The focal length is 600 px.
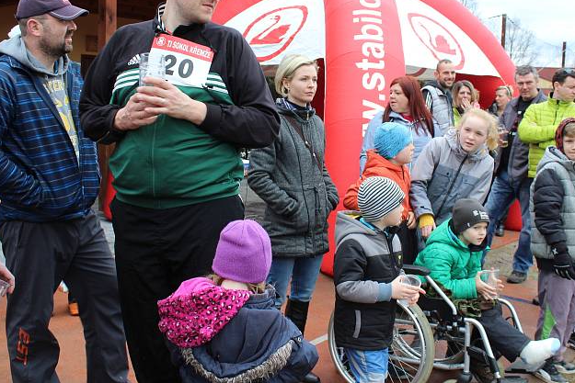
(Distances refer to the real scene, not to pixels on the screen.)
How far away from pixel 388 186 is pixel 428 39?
4730mm

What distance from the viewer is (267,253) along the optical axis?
221cm

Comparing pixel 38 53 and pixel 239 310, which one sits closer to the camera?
pixel 239 310

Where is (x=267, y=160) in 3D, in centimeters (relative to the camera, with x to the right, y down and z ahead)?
(-12, -19, 357)

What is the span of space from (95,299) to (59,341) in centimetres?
129

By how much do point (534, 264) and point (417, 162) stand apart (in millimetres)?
3231

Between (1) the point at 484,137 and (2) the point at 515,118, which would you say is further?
(2) the point at 515,118

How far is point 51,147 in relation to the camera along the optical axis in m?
2.96

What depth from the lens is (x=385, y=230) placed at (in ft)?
10.9

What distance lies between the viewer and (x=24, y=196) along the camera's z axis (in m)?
2.86

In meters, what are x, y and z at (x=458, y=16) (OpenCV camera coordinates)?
(2.29, -2.35, 7.91)

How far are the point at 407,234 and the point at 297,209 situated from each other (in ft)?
3.82

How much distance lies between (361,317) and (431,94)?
3192 millimetres

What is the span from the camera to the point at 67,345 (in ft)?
13.9

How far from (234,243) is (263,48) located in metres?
5.24

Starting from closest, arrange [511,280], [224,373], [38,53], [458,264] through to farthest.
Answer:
[224,373] < [38,53] < [458,264] < [511,280]

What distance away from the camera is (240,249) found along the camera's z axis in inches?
84.8

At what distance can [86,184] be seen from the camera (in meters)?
3.11

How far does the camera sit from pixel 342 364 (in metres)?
3.71

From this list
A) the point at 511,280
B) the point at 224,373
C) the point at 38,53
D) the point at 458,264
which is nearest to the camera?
the point at 224,373

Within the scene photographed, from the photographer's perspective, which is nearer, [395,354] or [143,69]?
[143,69]

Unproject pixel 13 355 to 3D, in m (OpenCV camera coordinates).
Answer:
(-1.31, 0.79, 2.98)

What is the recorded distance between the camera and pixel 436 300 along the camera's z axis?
141 inches
